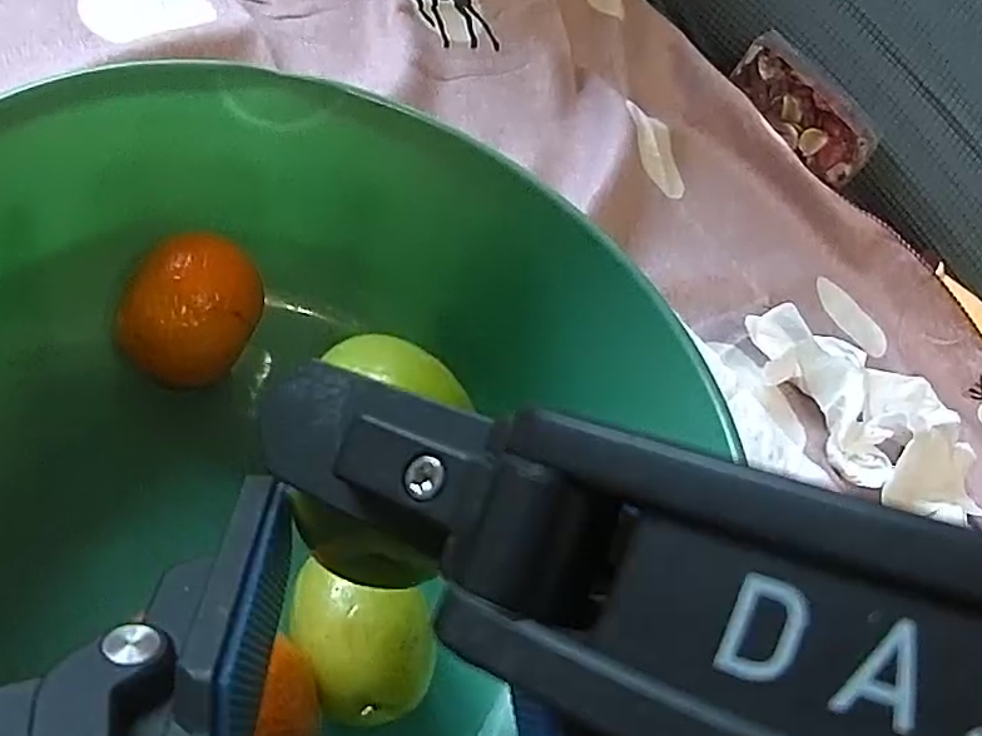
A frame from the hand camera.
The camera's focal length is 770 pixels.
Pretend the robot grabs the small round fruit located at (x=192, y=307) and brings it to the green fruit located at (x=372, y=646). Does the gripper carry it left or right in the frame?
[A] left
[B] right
[B]

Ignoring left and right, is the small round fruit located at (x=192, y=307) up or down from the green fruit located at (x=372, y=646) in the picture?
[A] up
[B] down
[A]

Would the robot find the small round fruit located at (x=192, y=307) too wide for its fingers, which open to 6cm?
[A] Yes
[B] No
[B]

